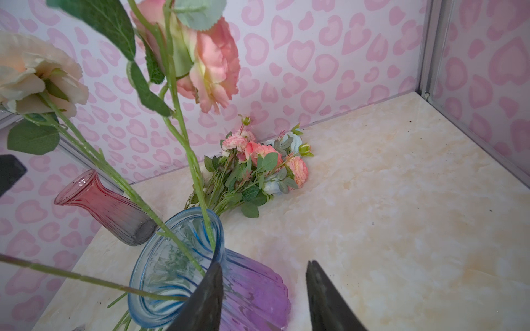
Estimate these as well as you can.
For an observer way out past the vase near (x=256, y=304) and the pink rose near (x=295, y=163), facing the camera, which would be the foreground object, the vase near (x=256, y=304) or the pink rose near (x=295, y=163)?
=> the pink rose
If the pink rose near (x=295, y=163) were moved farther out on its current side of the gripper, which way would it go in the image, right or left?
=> right
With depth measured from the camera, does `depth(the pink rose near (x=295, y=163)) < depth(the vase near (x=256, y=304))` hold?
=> no
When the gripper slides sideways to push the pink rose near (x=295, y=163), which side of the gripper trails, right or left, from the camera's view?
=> left
